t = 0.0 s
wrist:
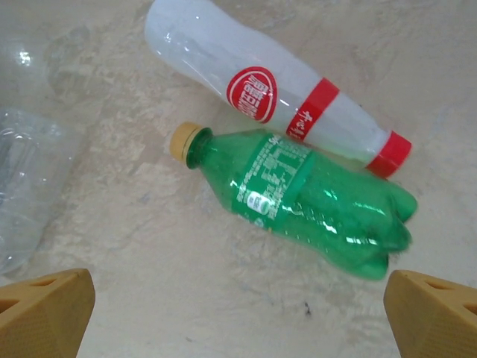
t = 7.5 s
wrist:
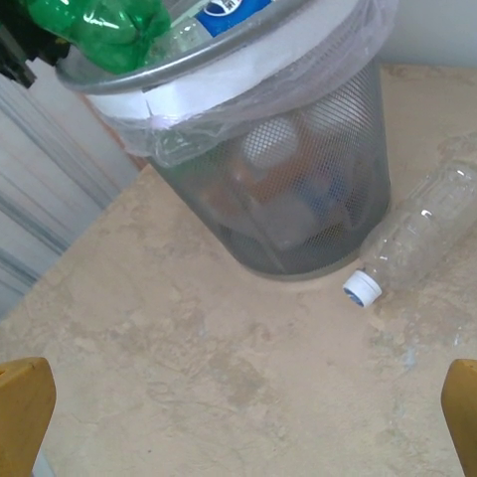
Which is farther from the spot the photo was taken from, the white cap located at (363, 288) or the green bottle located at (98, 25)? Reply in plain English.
The white cap is deeper.
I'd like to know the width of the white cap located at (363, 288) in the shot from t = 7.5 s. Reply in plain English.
Just about 30 millimeters.
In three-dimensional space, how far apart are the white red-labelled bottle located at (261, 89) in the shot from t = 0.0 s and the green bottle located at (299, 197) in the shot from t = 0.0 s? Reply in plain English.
Looks like 77 millimeters.
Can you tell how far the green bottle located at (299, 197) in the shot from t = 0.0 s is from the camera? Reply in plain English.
Approximately 165 millimeters.
